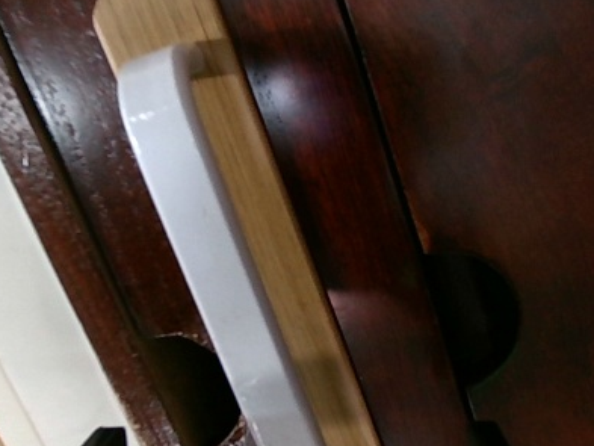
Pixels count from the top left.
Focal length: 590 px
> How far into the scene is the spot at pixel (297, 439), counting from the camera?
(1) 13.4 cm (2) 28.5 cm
1
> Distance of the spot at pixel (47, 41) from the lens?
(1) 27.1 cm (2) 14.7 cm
2
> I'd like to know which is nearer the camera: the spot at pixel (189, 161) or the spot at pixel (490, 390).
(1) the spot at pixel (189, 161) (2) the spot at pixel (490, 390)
1
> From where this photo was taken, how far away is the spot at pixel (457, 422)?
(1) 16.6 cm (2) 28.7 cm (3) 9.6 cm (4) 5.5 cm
1
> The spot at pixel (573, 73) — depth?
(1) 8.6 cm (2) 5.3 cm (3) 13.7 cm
3
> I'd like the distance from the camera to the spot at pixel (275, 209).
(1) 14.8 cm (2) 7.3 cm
1
